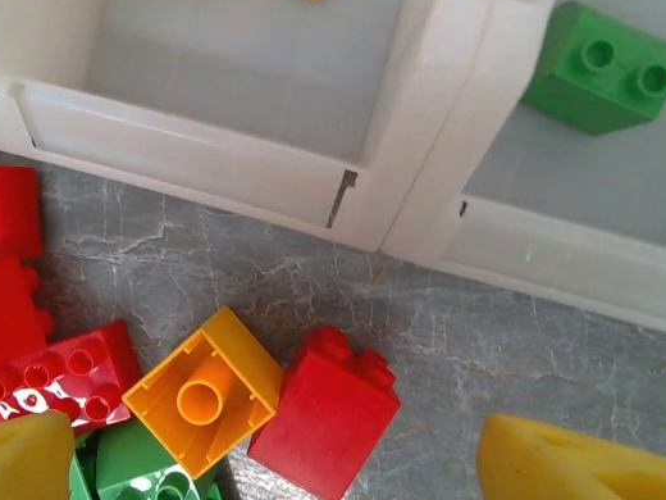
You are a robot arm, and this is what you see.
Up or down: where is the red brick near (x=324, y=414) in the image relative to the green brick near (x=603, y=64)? down
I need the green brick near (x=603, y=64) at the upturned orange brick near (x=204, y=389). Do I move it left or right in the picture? left
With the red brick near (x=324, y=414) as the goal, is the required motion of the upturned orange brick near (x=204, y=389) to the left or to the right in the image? right
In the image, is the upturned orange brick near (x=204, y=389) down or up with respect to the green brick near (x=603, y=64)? down
